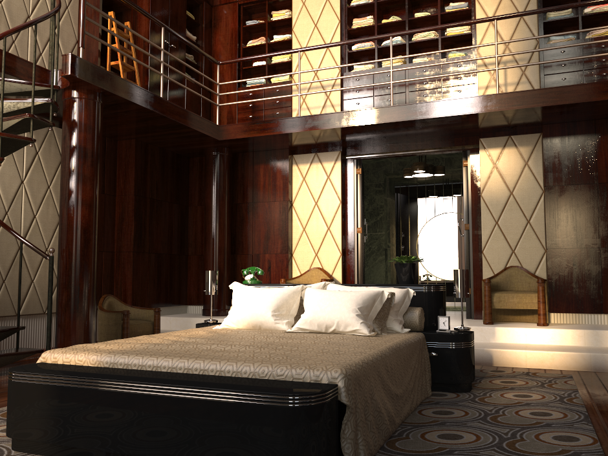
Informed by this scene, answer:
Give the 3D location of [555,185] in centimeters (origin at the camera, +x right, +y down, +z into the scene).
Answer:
(242, -41, 558)

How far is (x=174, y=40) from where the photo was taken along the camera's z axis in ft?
21.6

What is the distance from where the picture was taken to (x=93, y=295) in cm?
451

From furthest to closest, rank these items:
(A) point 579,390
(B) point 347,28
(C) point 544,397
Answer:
(B) point 347,28 → (A) point 579,390 → (C) point 544,397

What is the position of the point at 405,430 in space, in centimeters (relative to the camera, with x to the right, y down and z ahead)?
(47, 93, 263)

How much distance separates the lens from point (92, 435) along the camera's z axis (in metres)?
2.12

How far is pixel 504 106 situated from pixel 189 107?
3.59 m

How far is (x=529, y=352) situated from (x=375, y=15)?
4.12 meters

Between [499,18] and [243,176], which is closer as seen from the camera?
[499,18]

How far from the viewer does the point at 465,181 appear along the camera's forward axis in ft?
20.2

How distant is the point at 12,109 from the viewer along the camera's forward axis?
414 centimetres

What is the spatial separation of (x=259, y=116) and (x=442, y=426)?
5012 millimetres

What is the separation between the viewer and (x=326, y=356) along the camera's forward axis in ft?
7.77

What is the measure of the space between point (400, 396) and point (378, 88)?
4405mm

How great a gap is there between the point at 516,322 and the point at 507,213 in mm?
1080

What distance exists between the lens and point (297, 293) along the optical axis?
3537mm

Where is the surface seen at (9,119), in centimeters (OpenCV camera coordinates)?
(-207, -76, 401)

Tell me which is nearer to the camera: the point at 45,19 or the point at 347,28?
the point at 45,19

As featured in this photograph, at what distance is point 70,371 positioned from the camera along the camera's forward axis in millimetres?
2294

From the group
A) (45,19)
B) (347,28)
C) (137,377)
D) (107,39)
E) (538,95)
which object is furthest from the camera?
(347,28)

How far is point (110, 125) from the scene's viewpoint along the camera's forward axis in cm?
561

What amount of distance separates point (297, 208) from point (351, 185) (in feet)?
2.23

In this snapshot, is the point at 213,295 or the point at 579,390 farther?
the point at 213,295
